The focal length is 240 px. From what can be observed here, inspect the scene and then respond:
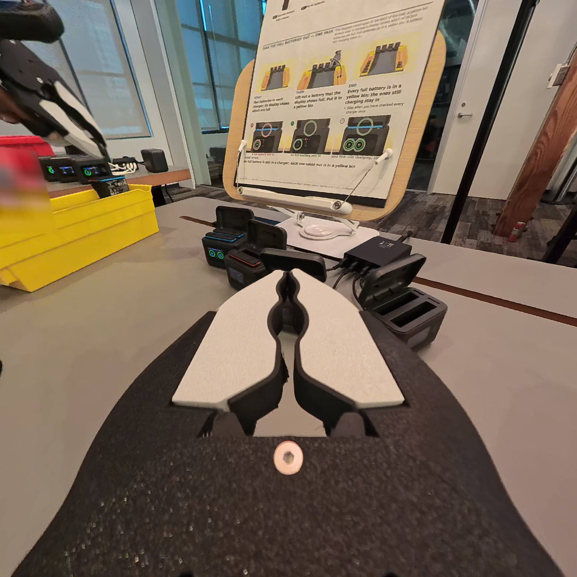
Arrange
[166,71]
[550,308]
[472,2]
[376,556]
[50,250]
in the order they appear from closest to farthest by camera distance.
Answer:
[376,556] < [550,308] < [50,250] < [472,2] < [166,71]

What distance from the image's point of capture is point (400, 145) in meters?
0.311

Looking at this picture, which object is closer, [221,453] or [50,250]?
[221,453]

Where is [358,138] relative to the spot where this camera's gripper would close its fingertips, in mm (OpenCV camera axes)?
(97, -201, 194)

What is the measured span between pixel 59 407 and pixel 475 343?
1.367 ft

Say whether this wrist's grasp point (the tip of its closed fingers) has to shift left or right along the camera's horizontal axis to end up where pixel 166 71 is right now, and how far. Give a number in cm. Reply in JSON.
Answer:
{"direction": "left", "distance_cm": 165.6}

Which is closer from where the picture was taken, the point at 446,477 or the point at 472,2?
the point at 446,477

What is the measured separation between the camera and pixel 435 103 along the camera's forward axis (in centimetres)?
298.2

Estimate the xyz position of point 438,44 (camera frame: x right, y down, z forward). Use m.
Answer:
(0.176, -0.287, 0.284)

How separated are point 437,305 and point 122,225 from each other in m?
0.560

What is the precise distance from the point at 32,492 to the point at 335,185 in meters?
0.427

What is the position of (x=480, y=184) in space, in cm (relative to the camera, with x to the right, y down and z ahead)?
(243.4, -131.3, 306.1)

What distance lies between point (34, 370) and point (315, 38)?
56.2 centimetres

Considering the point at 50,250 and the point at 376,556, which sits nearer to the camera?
the point at 376,556

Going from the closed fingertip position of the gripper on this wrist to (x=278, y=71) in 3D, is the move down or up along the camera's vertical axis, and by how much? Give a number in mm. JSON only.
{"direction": "up", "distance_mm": 345}

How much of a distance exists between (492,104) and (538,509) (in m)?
1.455

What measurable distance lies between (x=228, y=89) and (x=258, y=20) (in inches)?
53.47

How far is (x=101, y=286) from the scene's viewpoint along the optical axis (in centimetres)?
38.8

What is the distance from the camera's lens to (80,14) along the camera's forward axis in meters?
2.797

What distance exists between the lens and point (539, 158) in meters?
1.775

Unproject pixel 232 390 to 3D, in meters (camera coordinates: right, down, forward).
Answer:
(-0.016, 0.028, 0.067)

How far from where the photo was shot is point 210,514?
1.66 inches

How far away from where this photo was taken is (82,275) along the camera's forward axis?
16.43 inches

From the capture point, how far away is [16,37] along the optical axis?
0.936 feet

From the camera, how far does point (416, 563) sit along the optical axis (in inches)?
1.48

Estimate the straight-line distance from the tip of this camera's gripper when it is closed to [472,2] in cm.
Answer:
414.7

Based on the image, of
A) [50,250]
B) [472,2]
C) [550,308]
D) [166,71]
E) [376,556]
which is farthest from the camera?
[166,71]
